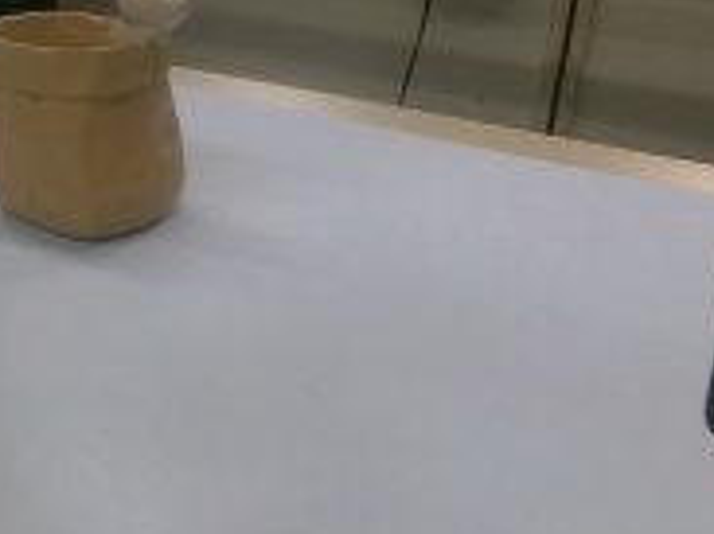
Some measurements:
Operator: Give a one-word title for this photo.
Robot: Tabletop
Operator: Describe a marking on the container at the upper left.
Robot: A horizontal line runs around it below the rim, like the edge of a folded-over band.
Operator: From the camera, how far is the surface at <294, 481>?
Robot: 23cm
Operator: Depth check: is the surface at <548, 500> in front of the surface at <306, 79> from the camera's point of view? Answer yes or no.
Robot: yes
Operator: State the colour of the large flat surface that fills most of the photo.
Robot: The surface is a pale bluish grey.
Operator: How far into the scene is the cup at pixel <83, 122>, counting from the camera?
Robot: 31cm
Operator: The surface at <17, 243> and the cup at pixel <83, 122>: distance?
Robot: 6cm
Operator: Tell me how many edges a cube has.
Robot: A cube has twelve edges.
